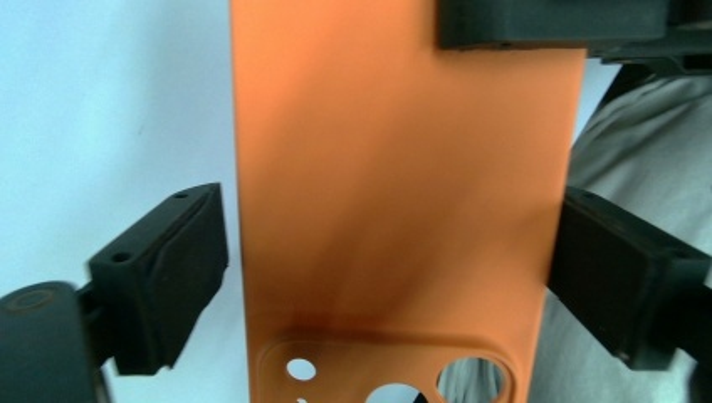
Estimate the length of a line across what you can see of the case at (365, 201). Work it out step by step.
True size ≈ 6.9 cm
Opposite edges: (240, 201), (560, 201)
Size in the image = 560 - 240 = 320 px
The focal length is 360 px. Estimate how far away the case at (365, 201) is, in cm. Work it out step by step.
Distance from the camera = focal length · true size / size in the image = 360 · 6.9 / 320 = 7.8 cm
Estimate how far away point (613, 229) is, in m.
0.069
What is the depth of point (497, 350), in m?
0.097
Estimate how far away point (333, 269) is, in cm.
8.3
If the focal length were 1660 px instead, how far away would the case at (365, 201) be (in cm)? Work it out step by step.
Distance from the camera = focal length · true size / size in the image = 1660 · 6.9 / 320 = 35.8 cm
